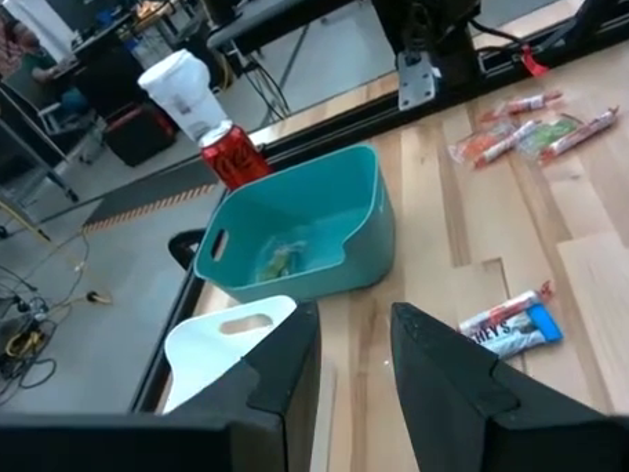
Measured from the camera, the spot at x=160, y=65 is 3.41 m away.
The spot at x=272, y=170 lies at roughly 0.69 m from the camera.
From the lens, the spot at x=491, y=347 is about 0.32 m away.
